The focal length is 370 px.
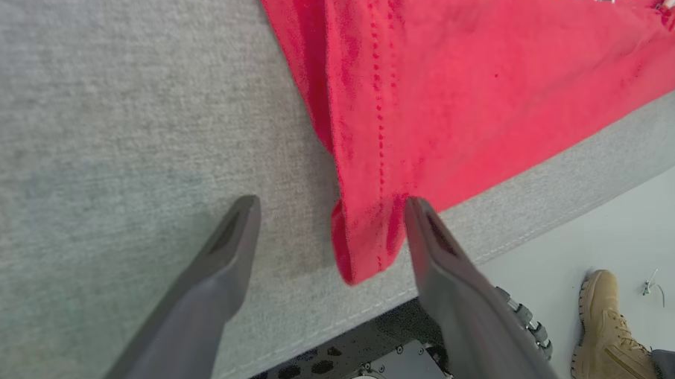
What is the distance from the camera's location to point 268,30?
99 mm

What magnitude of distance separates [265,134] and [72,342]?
0.239ft

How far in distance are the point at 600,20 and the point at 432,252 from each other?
176 millimetres

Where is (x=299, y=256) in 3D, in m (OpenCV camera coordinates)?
(-0.013, 0.022, 0.119)

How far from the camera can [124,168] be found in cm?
8.5

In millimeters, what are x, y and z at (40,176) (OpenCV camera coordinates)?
(-66, -3, 75)

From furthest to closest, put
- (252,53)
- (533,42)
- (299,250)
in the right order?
(533,42), (299,250), (252,53)

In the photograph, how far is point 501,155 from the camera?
0.531ft

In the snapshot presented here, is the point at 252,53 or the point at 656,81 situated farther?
the point at 656,81

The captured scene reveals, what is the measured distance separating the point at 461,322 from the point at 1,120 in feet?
0.338

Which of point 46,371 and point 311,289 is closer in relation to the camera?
point 46,371

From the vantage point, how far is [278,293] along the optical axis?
11.7 cm

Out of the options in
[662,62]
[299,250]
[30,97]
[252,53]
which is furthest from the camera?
[662,62]

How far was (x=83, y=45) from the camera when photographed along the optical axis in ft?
0.250

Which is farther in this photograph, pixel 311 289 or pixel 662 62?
pixel 662 62

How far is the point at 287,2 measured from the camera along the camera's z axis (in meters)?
0.098

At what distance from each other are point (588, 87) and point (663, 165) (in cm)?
20.1

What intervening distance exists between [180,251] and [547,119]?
0.564 ft

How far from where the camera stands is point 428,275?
0.276ft

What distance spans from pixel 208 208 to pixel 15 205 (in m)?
0.043

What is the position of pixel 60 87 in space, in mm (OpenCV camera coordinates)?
(-61, -22, 75)

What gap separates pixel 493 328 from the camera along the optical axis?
0.068 metres

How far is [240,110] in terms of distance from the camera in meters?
0.098
